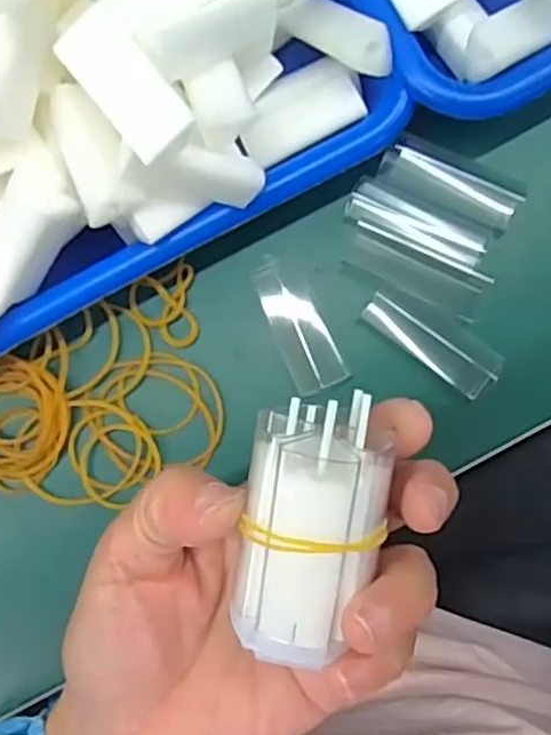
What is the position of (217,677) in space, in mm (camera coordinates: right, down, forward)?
(-18, 95, 223)

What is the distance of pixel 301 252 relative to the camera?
0.28 metres

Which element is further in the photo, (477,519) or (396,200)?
(477,519)

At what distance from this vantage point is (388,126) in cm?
25.4

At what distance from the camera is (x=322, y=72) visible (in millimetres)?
262

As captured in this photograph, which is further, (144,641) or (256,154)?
(256,154)

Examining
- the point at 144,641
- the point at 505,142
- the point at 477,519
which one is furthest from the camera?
the point at 477,519

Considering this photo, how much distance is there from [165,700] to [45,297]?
0.14 m

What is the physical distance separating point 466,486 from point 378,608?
27.8cm

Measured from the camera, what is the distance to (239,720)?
8.67 inches

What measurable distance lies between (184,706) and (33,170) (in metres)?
0.17

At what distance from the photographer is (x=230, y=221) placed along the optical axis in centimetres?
25.5

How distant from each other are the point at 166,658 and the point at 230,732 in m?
0.03

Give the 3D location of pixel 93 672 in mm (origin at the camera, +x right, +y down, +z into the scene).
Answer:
(-55, 91, 218)

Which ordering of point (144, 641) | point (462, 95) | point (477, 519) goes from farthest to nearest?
point (477, 519)
point (462, 95)
point (144, 641)

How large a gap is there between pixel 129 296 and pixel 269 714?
6.17 inches

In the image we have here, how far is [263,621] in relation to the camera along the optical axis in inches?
7.60

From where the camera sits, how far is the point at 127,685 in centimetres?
21.7

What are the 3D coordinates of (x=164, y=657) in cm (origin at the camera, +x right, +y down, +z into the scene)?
(-3.3, 8.6, 21.7)

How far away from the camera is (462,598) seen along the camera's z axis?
1.370ft

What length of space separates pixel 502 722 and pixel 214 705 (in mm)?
135

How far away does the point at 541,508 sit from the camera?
1.454 feet
